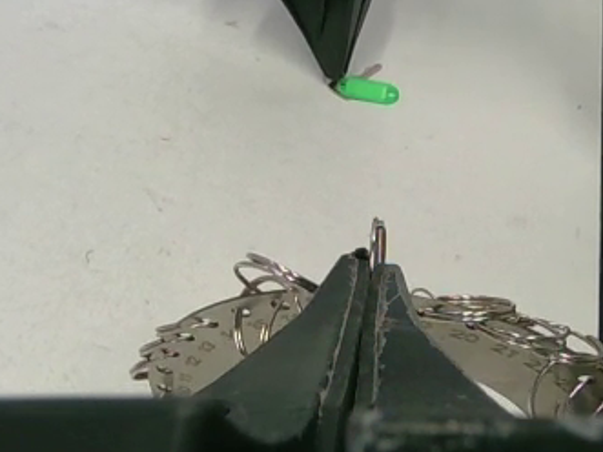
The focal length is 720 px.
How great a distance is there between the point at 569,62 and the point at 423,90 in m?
0.141

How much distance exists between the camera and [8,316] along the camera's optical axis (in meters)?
0.431

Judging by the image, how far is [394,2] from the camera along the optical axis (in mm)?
642

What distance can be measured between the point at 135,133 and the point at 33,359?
0.180 m

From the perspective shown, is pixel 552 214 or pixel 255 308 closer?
pixel 255 308

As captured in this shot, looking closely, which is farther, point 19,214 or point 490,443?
point 19,214

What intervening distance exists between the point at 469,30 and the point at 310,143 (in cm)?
20.5

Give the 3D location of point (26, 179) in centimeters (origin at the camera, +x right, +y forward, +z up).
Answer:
(-18.0, 49.7, 3.1)

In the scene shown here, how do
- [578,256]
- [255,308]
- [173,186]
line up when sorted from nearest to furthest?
[255,308] → [578,256] → [173,186]

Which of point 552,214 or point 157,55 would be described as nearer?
point 552,214

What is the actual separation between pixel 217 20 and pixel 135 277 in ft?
0.867

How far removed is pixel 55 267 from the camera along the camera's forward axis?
454 mm

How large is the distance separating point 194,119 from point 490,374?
11.09 inches

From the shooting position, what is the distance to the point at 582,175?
508 millimetres

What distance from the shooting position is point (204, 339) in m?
0.422

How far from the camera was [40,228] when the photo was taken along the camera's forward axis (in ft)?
1.548

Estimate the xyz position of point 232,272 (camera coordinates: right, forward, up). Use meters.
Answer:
(-0.041, 0.451, -0.028)

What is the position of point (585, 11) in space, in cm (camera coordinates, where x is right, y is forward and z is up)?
(27.0, 64.5, 20.4)

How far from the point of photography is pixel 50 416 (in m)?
0.036

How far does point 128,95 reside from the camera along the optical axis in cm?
55.2

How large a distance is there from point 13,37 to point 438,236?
1.228ft

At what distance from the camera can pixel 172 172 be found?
0.504 m

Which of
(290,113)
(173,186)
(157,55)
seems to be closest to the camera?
(173,186)
